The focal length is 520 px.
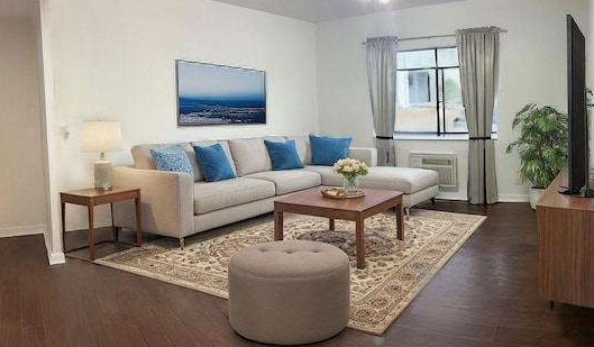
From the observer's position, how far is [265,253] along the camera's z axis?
2927 mm

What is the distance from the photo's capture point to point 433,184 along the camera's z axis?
6.30 metres

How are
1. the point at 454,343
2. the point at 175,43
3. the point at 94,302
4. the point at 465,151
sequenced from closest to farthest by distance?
the point at 454,343 < the point at 94,302 < the point at 175,43 < the point at 465,151

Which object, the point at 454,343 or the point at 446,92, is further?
the point at 446,92

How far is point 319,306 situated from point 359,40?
561 cm

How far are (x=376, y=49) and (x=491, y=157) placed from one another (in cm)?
211

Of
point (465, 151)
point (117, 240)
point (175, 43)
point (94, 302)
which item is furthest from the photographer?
point (465, 151)

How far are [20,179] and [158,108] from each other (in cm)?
160

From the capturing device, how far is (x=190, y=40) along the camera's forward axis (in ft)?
19.7

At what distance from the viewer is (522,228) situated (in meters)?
5.17

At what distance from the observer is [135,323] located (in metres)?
2.93

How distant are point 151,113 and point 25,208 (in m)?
1.63

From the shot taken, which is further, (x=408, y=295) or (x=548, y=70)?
(x=548, y=70)

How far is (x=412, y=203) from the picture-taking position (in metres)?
5.65

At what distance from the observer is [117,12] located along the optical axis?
534 cm

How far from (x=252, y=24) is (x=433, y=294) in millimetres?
4685

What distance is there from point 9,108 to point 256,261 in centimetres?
383

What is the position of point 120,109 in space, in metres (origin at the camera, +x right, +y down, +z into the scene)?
(-1.84, -0.67, 5.40)

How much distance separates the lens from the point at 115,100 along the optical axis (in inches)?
211

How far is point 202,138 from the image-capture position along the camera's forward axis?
6.20 metres

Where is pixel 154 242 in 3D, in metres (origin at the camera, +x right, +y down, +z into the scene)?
(-1.33, 0.64, 4.82)

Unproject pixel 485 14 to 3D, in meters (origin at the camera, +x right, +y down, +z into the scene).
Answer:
(2.35, -1.99, 6.66)

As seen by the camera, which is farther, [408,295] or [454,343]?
[408,295]
